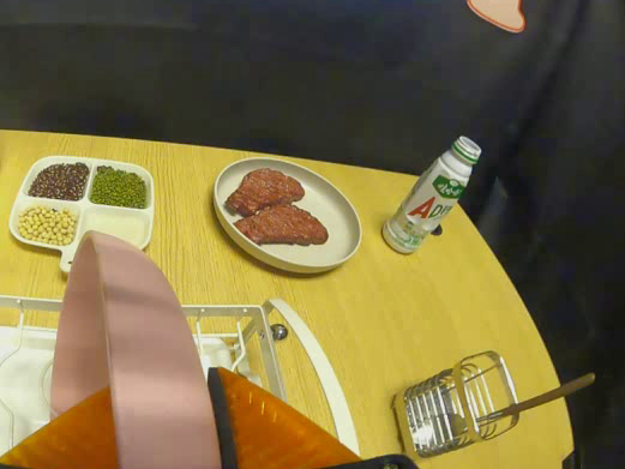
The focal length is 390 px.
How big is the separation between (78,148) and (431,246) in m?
0.573

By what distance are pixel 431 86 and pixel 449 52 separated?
91mm

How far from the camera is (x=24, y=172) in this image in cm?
38.7

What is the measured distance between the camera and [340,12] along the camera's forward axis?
0.531m

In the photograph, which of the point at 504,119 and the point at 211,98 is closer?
the point at 211,98

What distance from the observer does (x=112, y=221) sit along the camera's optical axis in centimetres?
37.4

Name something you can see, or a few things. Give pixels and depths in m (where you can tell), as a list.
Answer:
- thin wooden-handled spoon (538,400)
- round light-wood table (437,313): 0.510 m
- small silver wire basket (458,403)
- white four-part dish (86,205): 0.371 m
- pink round plate (125,372): 0.084 m
- pale round plate (336,210): 0.562 m

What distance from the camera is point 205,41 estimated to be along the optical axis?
492mm

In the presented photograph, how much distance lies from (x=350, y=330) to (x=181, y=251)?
8.40 inches

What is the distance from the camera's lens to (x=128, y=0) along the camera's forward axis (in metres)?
0.395

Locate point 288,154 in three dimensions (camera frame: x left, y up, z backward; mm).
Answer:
(40, 167, -709)

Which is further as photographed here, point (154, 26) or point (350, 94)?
point (350, 94)

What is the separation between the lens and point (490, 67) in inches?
27.87

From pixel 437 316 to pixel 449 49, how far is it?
1.771ft

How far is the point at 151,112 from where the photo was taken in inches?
21.35

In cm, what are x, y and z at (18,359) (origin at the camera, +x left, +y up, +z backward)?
(22.4, -12.2, -23.4)

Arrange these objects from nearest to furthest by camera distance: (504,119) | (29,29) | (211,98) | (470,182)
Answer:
1. (29,29)
2. (211,98)
3. (504,119)
4. (470,182)

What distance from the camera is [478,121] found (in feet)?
2.664
